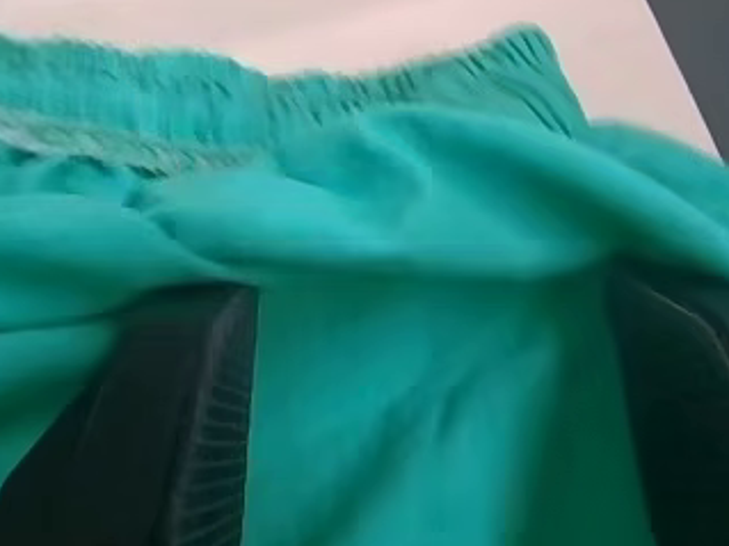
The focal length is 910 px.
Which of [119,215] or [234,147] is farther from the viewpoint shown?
[234,147]

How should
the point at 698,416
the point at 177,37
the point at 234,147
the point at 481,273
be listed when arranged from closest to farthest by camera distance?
the point at 698,416
the point at 481,273
the point at 234,147
the point at 177,37

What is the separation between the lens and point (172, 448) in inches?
2.66

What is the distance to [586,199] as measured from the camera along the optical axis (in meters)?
0.096

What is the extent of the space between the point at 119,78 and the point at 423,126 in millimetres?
48

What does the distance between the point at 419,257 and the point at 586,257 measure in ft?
0.061

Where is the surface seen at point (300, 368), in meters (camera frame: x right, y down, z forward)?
(-0.007, 0.010, 0.098)

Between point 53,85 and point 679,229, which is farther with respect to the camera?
point 53,85

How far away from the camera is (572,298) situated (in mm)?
104

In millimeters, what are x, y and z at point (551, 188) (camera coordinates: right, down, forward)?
(20, -9, 98)

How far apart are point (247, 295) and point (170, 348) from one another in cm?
1.5

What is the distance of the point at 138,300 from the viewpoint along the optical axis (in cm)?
8.8

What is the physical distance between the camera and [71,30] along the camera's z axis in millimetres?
141

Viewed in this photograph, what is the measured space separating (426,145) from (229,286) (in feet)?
0.096

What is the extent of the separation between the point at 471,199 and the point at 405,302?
14 mm

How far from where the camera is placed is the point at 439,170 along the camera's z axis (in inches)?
4.00

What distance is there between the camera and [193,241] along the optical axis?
9.1 cm

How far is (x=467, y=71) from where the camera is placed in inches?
5.16

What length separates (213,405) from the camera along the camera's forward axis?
0.074 meters

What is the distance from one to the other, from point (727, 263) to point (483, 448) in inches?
1.28

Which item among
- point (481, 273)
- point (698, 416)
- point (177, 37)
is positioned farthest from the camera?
point (177, 37)

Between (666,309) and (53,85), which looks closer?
(666,309)

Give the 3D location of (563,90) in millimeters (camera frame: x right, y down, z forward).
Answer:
(28, -26, 128)
